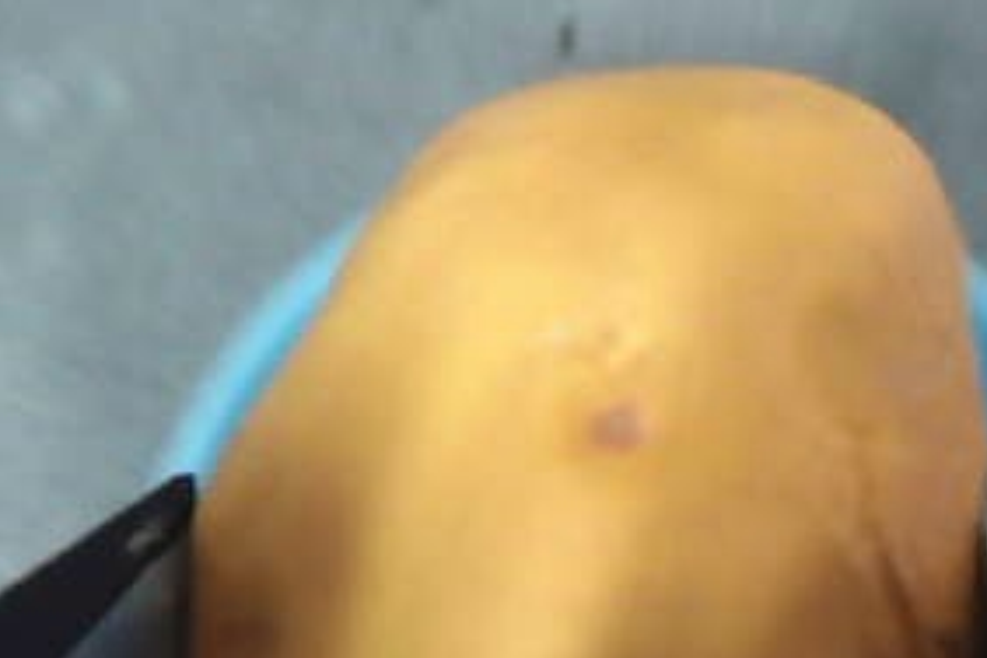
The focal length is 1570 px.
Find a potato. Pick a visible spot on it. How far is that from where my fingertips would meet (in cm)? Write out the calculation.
Where the fingertips would meet: at (580, 519), depth ≈ 13.4 cm
Potato: at (589, 533), depth ≈ 9.6 cm
Ahead = object depth - fingertip depth = 9.6 - 13.4 = -3.8 cm
Right of the fingertips ≈ 0.1 cm
Down from the fingertips ≈ -0.6 cm
Straight-line distance = √(ahead² + right² + down²) = √((-3.8)² + 0.1² + (-0.6)²) = 3.8 cm
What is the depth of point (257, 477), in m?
0.112
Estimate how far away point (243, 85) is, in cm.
25.7
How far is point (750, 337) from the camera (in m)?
0.104
